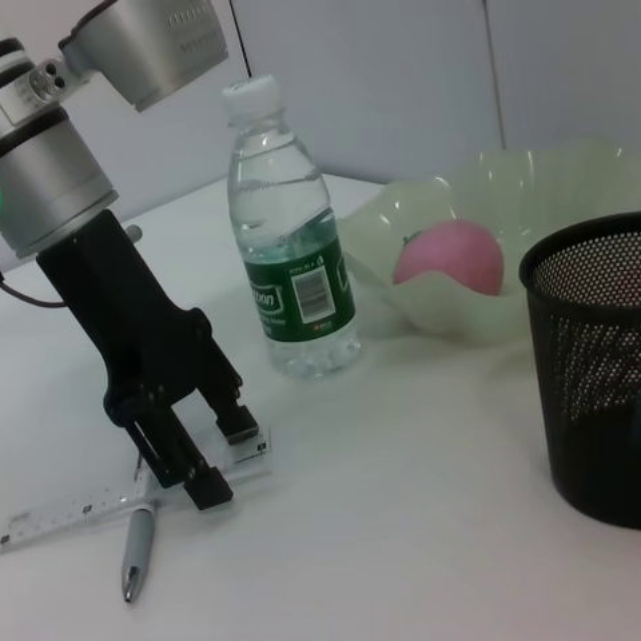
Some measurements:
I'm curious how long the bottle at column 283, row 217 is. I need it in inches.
7.0 in
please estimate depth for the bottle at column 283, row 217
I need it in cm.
44.6 cm
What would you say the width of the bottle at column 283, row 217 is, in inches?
2.3 in
